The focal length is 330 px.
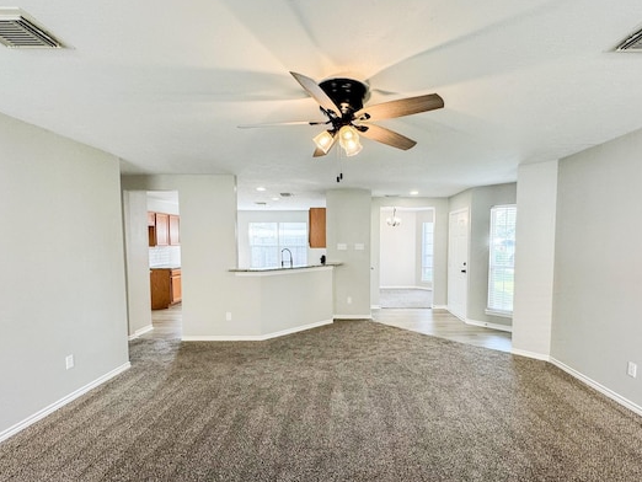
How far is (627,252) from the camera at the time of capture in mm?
2751

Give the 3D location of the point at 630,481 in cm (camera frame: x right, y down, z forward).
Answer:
(187, 146, 178)

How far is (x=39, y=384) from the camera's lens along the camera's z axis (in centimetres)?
293

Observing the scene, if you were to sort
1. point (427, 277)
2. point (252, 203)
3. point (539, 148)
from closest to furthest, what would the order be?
point (539, 148), point (252, 203), point (427, 277)

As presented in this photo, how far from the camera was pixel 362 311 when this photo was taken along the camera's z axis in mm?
6290

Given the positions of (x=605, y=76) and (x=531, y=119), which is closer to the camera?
(x=605, y=76)

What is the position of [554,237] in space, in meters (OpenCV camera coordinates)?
(2.80, -0.03, 3.79)

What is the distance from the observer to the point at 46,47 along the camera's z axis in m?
1.82

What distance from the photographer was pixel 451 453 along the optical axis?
2.13m

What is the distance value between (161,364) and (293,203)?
501 cm

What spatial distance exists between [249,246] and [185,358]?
6.02 metres

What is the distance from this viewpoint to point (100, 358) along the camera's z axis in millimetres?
3637

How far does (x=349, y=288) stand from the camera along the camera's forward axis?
6314mm

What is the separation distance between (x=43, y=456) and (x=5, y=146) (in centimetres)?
226

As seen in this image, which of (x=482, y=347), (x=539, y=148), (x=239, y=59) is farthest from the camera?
(x=482, y=347)

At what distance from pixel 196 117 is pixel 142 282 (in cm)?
372

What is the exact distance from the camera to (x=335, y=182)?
555 centimetres

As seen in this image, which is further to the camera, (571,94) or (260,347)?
(260,347)

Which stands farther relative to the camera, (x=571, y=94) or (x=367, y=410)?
(x=367, y=410)

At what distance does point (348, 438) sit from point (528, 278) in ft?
9.98

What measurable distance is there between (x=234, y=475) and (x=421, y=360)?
260 centimetres

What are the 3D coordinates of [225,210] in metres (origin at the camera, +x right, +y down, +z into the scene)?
(-1.33, -0.41, 4.96)

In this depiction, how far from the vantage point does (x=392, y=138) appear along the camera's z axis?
7.51 ft
